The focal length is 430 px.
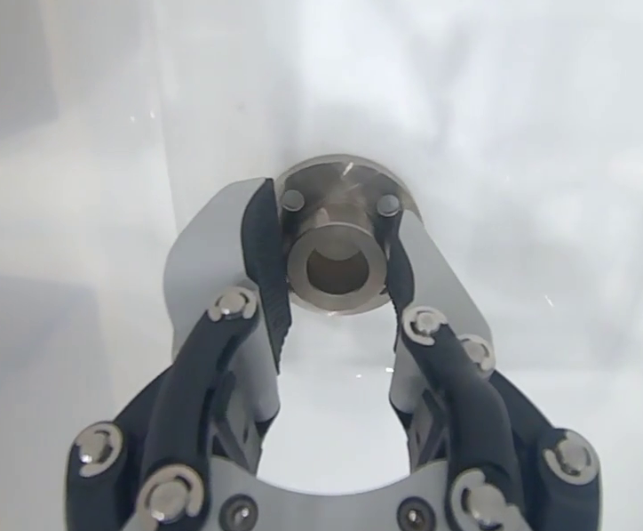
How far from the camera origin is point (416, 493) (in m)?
0.067

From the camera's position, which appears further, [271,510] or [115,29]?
[115,29]

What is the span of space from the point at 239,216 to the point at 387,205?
46 millimetres

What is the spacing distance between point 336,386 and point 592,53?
0.473ft

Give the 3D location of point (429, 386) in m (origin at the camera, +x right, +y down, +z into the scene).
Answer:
(0.020, 0.023, 0.083)

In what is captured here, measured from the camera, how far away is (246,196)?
11.7 centimetres

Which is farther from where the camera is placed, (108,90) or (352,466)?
(352,466)

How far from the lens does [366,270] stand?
5.15 inches

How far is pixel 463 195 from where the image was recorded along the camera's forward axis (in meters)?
0.137

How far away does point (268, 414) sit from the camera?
0.342 feet

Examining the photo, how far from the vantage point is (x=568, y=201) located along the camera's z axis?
13.6cm

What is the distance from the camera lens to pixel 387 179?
131mm

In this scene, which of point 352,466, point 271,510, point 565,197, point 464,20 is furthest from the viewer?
point 352,466

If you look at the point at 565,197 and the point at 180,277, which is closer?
the point at 180,277

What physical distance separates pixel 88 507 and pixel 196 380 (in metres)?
0.025

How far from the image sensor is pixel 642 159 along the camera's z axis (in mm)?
128

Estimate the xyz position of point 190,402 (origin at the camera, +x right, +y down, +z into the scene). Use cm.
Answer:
(-2.3, 2.4, 7.8)

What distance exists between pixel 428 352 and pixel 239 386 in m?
0.039

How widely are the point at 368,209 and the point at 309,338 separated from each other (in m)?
0.059

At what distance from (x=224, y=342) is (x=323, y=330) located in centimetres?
7.6

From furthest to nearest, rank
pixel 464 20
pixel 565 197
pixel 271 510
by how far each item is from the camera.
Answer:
pixel 565 197
pixel 464 20
pixel 271 510

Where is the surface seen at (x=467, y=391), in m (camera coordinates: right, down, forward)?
(0.026, 0.023, 0.080)

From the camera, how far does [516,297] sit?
155 millimetres
